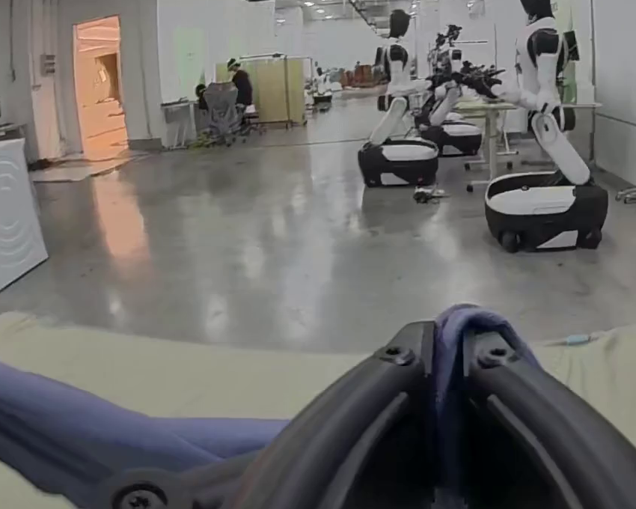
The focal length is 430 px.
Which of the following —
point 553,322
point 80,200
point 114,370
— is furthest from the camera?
point 80,200

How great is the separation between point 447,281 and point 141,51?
672.7 centimetres

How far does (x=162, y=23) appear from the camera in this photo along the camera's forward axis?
635.8 cm

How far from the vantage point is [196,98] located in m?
7.555

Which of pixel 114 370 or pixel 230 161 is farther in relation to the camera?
pixel 230 161

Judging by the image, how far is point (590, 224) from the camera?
6.651 ft

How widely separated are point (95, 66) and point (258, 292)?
7.118 metres

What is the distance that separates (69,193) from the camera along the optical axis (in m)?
4.753

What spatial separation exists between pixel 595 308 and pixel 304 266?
5.241ft

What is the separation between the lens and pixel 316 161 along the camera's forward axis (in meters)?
5.282

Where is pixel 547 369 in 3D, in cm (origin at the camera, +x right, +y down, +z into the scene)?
(44.1, 25.5, 76.8)

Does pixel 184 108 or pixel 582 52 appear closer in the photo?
pixel 582 52

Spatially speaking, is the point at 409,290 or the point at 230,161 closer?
the point at 409,290

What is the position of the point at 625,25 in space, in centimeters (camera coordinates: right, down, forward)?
(236.2, -173.7, 235.1)

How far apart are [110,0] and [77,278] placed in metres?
6.112

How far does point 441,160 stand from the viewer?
4.569 meters

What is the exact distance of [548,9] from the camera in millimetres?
1788

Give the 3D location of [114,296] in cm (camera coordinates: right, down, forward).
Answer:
(-119.8, 28.9, 239.7)

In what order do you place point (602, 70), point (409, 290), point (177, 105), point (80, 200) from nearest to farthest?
point (409, 290), point (602, 70), point (80, 200), point (177, 105)

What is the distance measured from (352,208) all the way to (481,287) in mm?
1592

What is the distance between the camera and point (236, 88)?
273.29 inches

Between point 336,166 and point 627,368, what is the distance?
14.497 feet

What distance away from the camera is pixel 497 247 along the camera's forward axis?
2.376 meters
